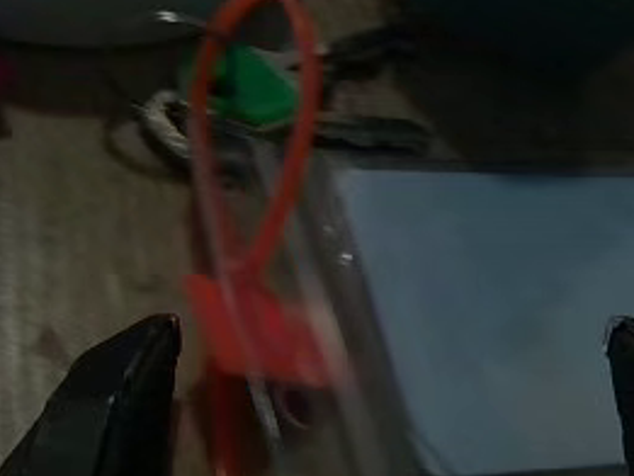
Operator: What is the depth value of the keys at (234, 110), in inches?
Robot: approx. 6.1 inches
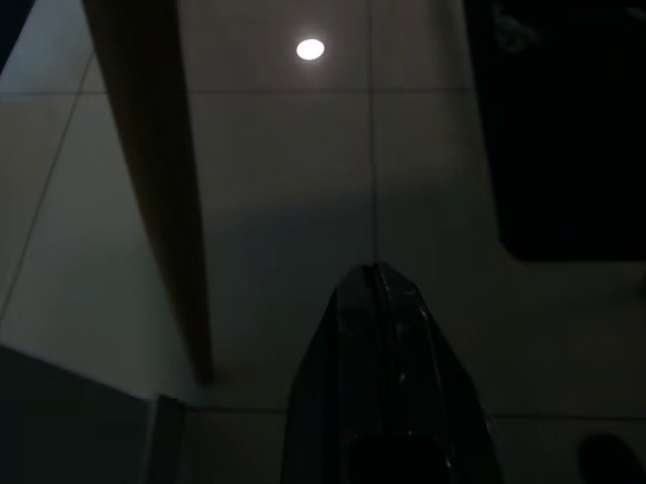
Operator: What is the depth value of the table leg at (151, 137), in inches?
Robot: approx. 13.6 inches
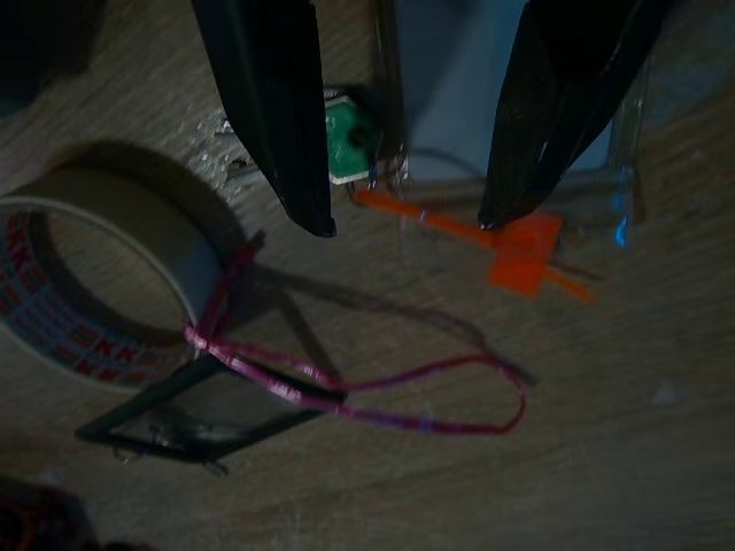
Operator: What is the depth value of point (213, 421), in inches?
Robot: approx. 8.5 inches
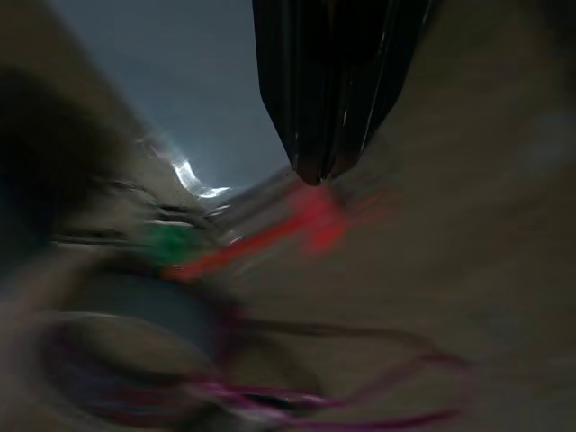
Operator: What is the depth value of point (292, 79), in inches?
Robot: approx. 2.5 inches
